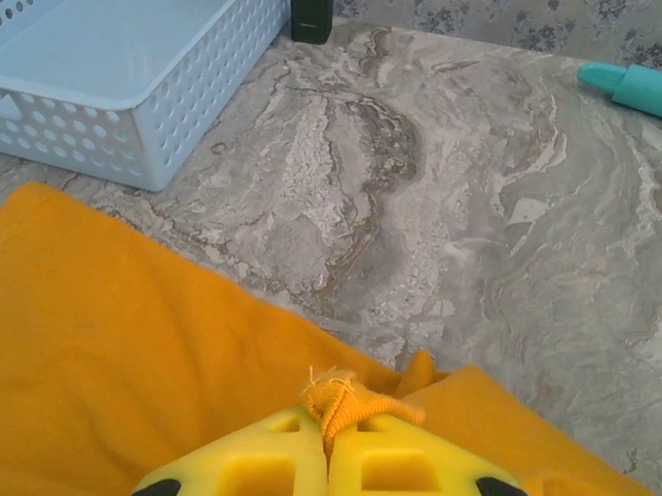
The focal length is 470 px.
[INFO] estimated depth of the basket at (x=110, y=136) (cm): 29
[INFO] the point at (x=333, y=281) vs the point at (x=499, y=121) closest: point at (x=333, y=281)
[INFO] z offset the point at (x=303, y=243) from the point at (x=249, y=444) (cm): 24
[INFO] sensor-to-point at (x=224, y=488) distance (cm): 7
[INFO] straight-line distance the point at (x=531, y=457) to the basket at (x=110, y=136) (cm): 29
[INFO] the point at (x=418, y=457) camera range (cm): 7
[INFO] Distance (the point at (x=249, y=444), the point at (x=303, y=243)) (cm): 24
